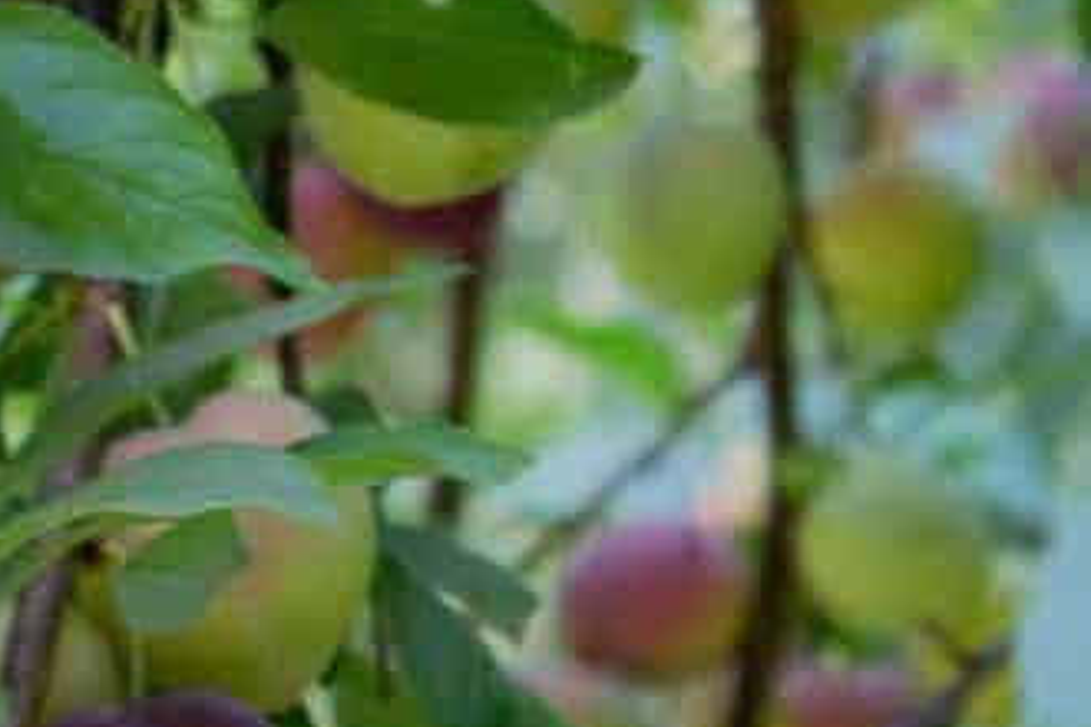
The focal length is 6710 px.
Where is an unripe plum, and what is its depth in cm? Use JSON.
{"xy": [276, 566], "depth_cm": 79.7}
